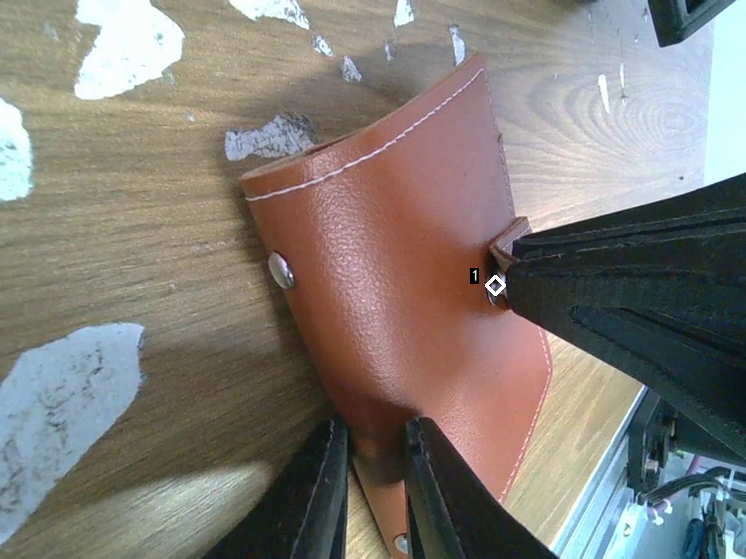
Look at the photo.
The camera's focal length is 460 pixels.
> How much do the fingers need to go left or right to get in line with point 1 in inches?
Right 1.2 inches
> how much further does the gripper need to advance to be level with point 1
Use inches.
1.2 inches
